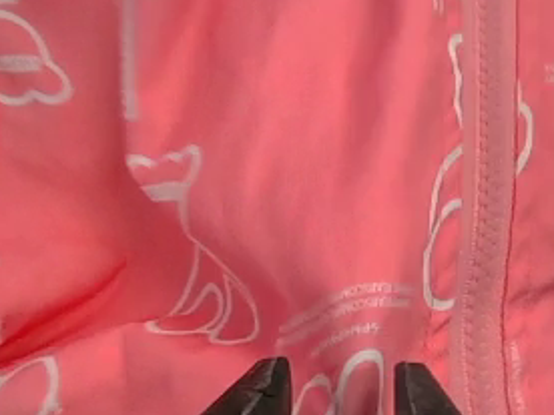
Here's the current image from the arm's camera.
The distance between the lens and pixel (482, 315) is 17.8 centimetres.
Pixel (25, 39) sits 24.3 centimetres from the camera.
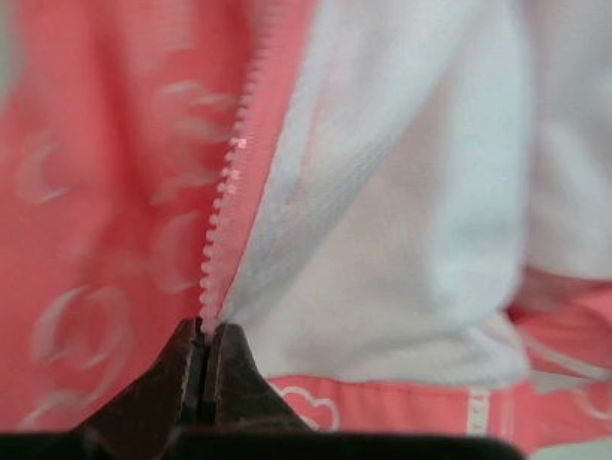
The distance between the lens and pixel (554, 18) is 15.5 centimetres.
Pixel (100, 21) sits 18.8 centimetres from the camera.
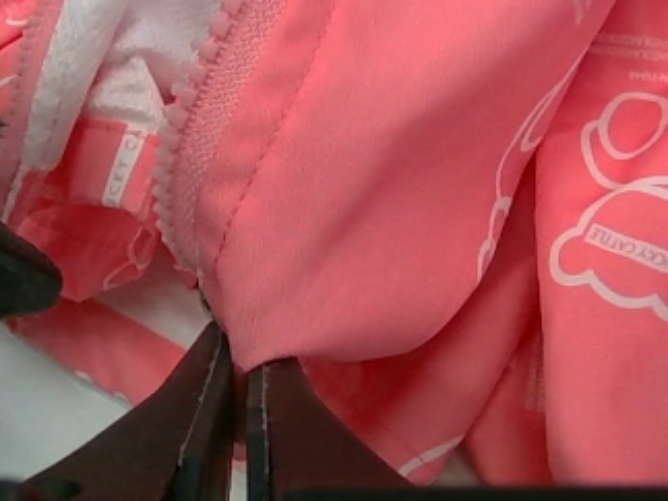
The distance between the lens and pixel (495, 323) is 18.5 centimetres.
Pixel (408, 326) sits 15.2 centimetres from the camera.
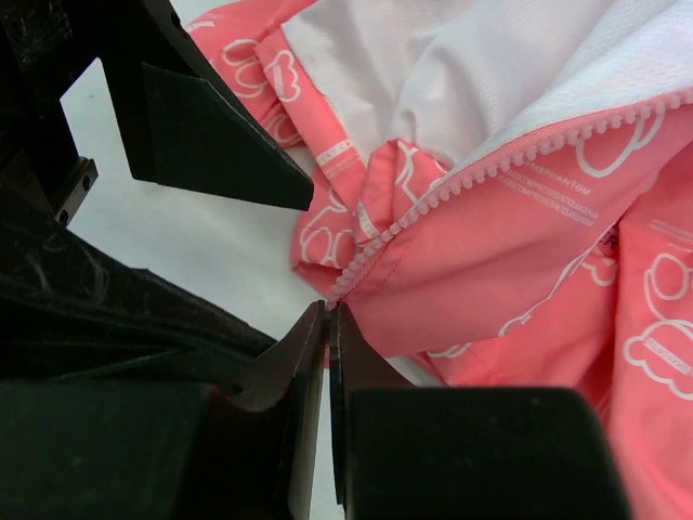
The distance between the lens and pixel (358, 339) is 10.6 centimetres.
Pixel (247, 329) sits 11.5 centimetres from the camera.
